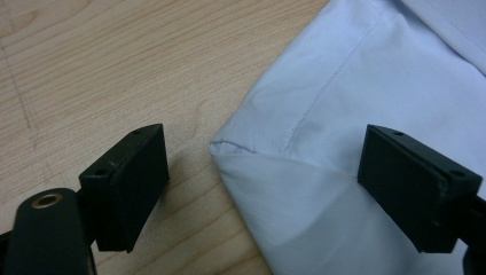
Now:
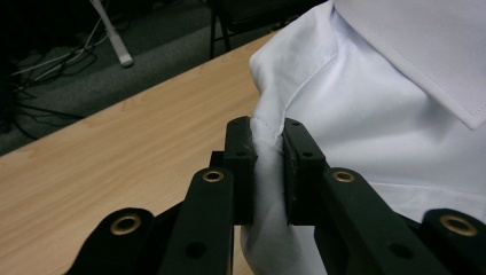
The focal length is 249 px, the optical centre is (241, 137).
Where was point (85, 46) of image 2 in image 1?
out of view
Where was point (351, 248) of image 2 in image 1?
on the gripper
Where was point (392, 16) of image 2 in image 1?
out of view
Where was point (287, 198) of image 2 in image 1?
on the gripper
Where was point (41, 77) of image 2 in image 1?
out of view
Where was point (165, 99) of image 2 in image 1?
out of view
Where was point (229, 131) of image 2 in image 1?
on the gripper
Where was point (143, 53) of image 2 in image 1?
out of view
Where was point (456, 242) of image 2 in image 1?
on the gripper
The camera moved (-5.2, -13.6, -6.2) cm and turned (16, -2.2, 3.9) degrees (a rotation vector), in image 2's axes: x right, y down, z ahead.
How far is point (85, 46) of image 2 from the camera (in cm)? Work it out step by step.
In image 1: out of view, so can't triangulate
Depth by eye ≈ 164.1 cm
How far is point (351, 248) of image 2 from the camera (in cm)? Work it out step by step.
In image 1: it moves with the camera, so can't triangulate
Depth by eye ≈ 5.5 cm
